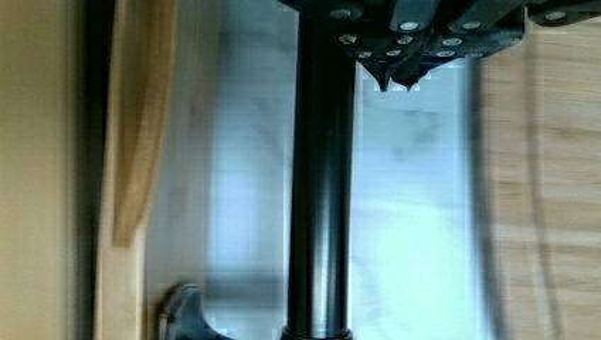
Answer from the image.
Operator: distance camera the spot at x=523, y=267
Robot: From where the picture was taken, the spot at x=523, y=267 is about 23.1cm away.
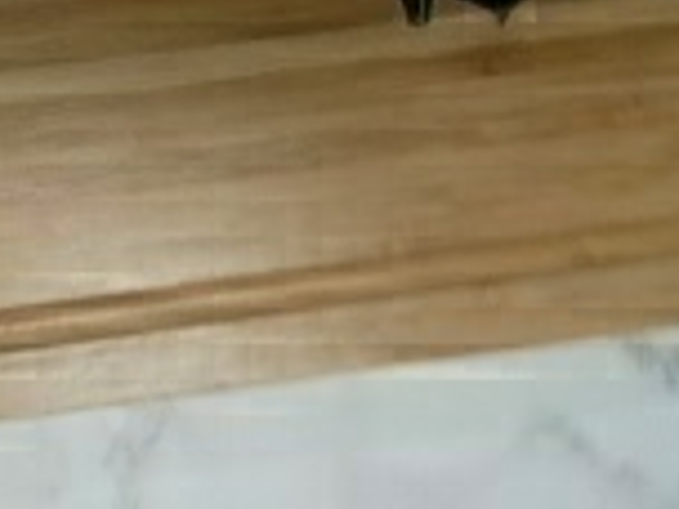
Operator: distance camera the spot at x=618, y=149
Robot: From where the picture was taken, the spot at x=618, y=149 is about 32.0cm away.
